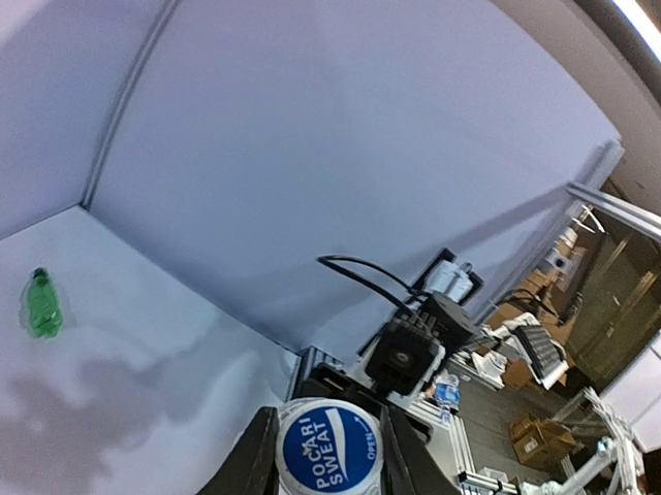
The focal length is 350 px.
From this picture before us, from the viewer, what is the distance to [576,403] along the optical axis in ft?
8.335

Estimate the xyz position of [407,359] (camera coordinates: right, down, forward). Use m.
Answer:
(0.047, 0.069, 0.196)

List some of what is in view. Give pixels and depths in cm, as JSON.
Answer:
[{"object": "small green plastic bottle", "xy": [41, 305], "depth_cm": 44.9}]

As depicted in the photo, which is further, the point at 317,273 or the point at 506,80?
the point at 317,273

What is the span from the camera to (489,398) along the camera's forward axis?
302.5 centimetres

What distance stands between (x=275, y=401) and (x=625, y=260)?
15.426ft

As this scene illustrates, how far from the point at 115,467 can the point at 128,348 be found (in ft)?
0.784

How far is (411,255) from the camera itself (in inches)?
31.23

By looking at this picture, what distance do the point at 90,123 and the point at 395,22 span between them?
71.4cm

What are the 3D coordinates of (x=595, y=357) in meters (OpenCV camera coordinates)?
(3.725, 1.605, 3.744)

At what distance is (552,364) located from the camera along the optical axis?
0.760 metres

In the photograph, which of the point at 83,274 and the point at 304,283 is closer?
the point at 83,274

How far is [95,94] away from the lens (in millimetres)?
612

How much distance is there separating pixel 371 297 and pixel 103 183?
29.86 inches

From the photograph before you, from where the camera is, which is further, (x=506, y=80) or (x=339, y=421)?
(x=506, y=80)

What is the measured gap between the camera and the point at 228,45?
0.665m

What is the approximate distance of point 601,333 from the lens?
3645 millimetres

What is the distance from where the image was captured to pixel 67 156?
0.640 metres
